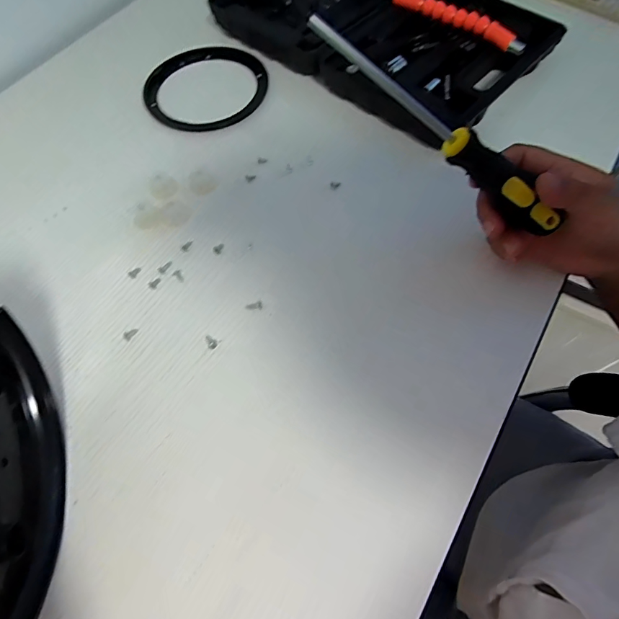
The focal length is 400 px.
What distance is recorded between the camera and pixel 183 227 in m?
0.346

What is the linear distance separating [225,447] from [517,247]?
0.248m

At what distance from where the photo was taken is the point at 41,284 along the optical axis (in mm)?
330

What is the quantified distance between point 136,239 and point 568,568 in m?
0.376

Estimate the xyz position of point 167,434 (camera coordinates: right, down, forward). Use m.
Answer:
(-0.097, 0.085, 0.276)

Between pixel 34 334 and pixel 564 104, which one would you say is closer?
pixel 34 334

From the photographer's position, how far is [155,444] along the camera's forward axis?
27.2cm

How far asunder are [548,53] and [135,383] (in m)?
0.510

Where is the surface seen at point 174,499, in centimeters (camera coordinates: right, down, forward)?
(-8.8, 12.4, 26.3)

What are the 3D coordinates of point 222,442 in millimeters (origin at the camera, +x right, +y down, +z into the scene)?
(-61, 93, 282)

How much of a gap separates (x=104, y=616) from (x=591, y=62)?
74.4 cm

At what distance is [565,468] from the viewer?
374 millimetres

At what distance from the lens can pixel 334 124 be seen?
38.7cm

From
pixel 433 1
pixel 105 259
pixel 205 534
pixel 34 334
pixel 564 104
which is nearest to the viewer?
pixel 205 534

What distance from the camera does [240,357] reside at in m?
0.300

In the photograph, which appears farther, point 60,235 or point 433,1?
point 433,1

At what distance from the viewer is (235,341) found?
30.2 centimetres

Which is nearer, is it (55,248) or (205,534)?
(205,534)

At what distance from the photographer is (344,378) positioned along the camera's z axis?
31.7cm

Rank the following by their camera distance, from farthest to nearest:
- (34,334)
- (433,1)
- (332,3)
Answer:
(332,3) > (433,1) > (34,334)

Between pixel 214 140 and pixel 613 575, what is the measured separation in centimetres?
44.1

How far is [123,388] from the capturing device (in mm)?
287

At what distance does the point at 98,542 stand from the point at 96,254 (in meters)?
0.219
